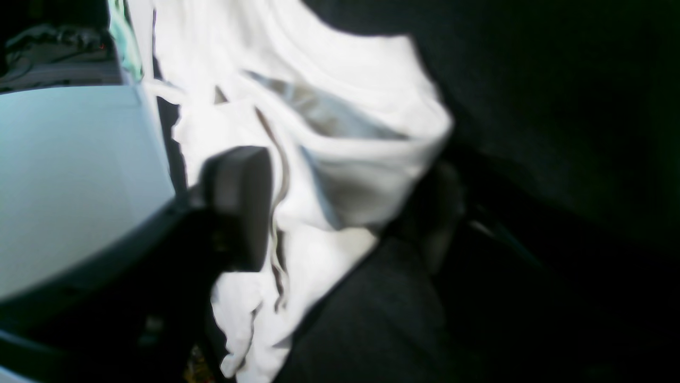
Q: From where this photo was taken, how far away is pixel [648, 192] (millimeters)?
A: about 69 millimeters
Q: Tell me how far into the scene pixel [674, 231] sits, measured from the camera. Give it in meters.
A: about 0.067 meters
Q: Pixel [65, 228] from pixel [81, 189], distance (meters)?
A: about 0.101 meters
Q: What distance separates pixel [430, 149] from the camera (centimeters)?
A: about 9.7 centimeters
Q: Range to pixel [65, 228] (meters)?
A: about 0.640 meters
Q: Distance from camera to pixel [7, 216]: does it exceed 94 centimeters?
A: no
